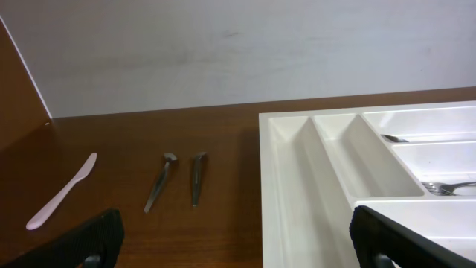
Do you know how far the fingertips are from the silver metal fork at x=440, y=189?
(1) 0.168 meters
(2) 0.344 meters
(3) 0.240 meters
2
what's the side-to-side gap from the fingers to the long shiny metal handle at x=161, y=179
(1) 0.122 meters to the right
(2) 0.122 meters to the left
2
How far is the long shiny metal handle at x=161, y=179 in front of your fingers, counting only the direction they point?
(1) 0.416 meters
(2) 0.238 meters
(3) 1.263 meters
(4) 0.725 meters
2
